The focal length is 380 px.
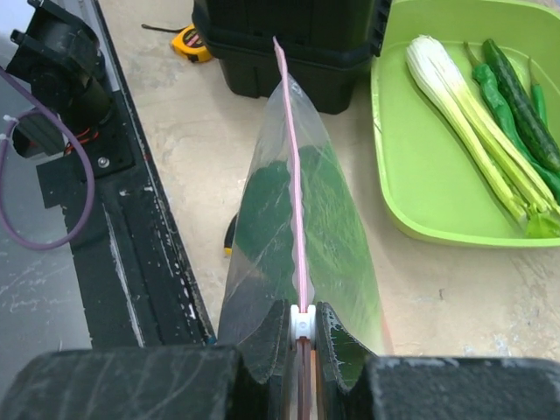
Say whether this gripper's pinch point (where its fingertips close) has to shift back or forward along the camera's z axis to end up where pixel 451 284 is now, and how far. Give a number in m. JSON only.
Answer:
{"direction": "forward", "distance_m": 0.288}

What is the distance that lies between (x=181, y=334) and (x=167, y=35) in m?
0.450

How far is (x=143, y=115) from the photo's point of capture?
0.547m

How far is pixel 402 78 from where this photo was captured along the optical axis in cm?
54.6

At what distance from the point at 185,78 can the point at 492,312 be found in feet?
1.697

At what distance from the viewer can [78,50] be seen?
0.425m

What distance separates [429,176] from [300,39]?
0.234 metres

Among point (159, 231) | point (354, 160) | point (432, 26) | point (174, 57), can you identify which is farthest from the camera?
point (174, 57)

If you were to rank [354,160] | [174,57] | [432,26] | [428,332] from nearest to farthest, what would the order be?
1. [428,332]
2. [354,160]
3. [432,26]
4. [174,57]

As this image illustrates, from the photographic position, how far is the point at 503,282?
431 millimetres

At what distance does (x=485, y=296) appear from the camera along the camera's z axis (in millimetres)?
426

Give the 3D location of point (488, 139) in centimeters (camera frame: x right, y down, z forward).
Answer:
(27.1, -9.1, 47.2)

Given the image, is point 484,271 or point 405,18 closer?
point 484,271

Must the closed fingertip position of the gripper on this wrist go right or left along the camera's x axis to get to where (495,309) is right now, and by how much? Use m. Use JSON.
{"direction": "right", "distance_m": 0.242}

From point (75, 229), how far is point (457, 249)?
1.502ft

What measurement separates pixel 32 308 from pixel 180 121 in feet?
0.946

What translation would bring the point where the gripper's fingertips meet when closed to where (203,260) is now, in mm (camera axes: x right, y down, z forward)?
(-100, 22, 315)

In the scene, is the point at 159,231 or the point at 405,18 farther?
the point at 405,18

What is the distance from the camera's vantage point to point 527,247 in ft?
1.202

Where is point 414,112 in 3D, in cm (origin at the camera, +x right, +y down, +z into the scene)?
(19.0, -13.8, 52.3)

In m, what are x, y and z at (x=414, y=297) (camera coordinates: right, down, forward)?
(0.157, 0.102, 0.431)

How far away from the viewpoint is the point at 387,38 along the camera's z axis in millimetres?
545

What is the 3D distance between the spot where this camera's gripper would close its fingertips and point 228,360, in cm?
11.6

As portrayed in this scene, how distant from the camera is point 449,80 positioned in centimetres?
50.1

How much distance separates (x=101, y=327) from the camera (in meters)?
0.428

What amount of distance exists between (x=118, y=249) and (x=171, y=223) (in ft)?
0.218

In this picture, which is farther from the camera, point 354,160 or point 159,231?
point 354,160
